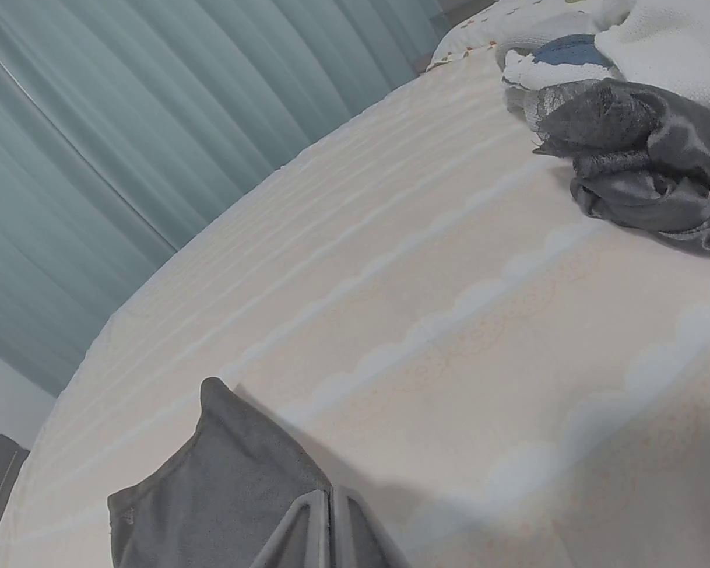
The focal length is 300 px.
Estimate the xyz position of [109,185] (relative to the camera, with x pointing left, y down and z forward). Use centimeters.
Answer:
(105.1, -47.8, 107.1)

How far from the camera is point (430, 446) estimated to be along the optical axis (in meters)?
0.101

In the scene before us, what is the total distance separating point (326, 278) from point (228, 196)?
1210mm

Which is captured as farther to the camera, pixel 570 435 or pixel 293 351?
pixel 293 351

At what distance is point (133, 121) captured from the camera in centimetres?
99.1

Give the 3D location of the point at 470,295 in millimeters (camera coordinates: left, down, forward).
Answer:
(-57, 5, 147)

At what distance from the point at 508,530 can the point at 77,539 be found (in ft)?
1.185

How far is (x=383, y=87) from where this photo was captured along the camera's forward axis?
1211mm

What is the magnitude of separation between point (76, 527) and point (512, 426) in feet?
1.286

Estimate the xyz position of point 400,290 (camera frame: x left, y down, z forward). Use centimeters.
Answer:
(-2.6, 0.4, 17.7)

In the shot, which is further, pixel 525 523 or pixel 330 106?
pixel 330 106

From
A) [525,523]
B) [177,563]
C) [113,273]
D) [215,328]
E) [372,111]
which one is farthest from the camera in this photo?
[113,273]

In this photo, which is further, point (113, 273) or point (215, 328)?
point (113, 273)

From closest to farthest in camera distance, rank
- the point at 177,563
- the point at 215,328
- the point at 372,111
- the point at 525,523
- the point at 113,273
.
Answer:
1. the point at 525,523
2. the point at 177,563
3. the point at 215,328
4. the point at 372,111
5. the point at 113,273

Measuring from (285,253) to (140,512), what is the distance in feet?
0.884

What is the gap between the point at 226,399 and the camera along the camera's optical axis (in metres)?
0.156

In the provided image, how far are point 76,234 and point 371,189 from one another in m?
1.547

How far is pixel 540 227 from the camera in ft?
0.512

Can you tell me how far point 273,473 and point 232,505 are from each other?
2.7 centimetres

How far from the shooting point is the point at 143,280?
1309 mm

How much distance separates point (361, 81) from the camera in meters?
1.178

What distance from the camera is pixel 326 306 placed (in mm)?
204

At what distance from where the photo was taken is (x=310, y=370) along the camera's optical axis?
0.166 meters
